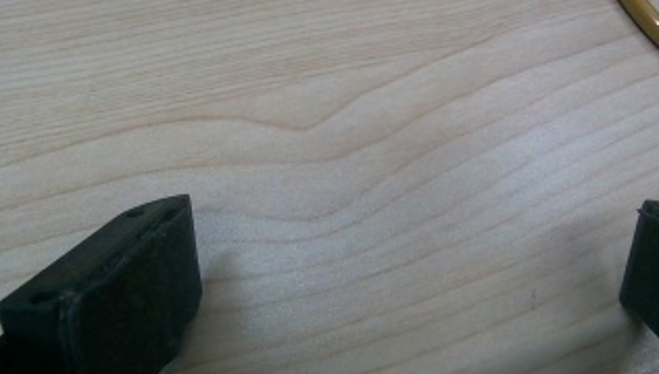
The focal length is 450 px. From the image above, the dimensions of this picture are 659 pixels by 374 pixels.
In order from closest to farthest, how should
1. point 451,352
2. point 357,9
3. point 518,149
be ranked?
point 451,352 < point 518,149 < point 357,9

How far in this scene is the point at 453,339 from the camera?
0.10 meters

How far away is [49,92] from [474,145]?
0.12 m

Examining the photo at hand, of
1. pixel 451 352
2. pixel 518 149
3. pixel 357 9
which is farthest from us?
pixel 357 9

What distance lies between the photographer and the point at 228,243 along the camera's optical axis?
112mm

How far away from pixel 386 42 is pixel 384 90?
0.02 metres

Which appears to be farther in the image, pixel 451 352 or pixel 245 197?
pixel 245 197

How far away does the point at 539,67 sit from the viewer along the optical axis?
12.7 centimetres

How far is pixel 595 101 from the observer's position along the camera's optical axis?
12.1 centimetres

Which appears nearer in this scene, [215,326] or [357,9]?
[215,326]

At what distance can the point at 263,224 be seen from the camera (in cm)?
11.3

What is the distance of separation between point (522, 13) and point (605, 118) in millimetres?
42

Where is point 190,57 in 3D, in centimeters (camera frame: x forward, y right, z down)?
(13.8, -4.0, -3.8)

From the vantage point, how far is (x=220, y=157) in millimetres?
122

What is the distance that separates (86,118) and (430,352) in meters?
0.11

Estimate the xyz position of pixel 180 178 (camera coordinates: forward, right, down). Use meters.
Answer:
(0.120, -0.038, -0.002)

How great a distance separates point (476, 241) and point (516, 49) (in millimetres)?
63

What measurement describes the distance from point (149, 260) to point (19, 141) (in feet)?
0.27

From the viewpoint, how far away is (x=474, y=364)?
0.310 ft

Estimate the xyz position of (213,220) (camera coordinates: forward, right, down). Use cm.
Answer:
(11.5, -2.8, 0.8)

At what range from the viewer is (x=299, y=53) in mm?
136

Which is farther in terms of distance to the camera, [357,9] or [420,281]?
[357,9]

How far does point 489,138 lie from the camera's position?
0.12 metres
